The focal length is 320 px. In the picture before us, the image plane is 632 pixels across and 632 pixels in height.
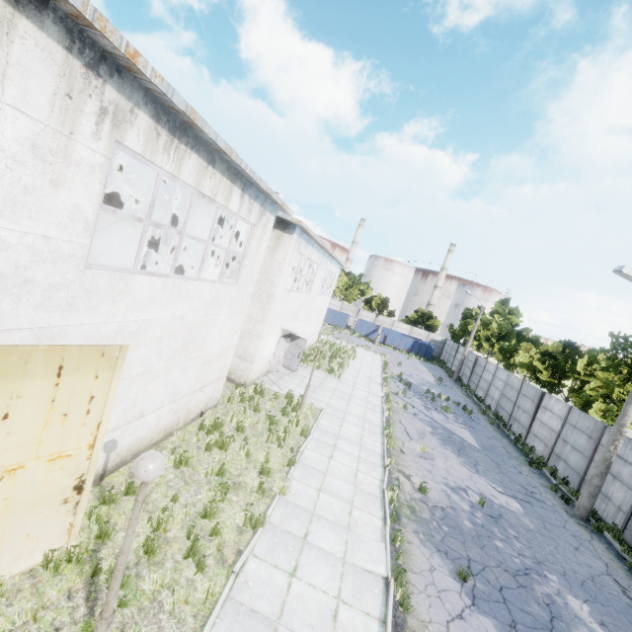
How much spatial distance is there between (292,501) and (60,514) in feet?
17.4

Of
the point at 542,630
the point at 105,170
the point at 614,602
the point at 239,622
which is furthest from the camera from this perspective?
the point at 614,602

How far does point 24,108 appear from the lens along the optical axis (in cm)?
371

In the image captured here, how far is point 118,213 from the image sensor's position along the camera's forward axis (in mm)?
5453

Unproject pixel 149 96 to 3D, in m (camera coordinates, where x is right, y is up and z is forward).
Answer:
(-2.73, 3.60, 5.18)

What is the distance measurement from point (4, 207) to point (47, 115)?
1.28 metres

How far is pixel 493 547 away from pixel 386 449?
4.83 meters

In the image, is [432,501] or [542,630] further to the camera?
[432,501]

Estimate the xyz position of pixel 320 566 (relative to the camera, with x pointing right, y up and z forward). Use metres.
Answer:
(0.10, -5.53, 6.98)

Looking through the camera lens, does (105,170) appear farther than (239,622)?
No

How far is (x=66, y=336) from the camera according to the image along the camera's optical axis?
17.1 ft

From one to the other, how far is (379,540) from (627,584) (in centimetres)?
862

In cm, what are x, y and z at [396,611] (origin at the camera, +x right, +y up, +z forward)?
(166, -610, 652)

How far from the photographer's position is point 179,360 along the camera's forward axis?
8.73 metres

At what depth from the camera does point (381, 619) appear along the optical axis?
6254 millimetres

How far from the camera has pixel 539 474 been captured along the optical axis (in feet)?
54.4

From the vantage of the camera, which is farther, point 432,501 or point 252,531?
point 432,501

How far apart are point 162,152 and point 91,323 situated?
132 inches

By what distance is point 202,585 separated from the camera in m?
5.80

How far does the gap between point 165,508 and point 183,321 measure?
14.1ft

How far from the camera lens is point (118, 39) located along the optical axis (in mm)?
4051

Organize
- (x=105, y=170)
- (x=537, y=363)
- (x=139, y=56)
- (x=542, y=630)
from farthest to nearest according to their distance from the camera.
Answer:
1. (x=537, y=363)
2. (x=542, y=630)
3. (x=105, y=170)
4. (x=139, y=56)

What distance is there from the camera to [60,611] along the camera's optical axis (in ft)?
15.6
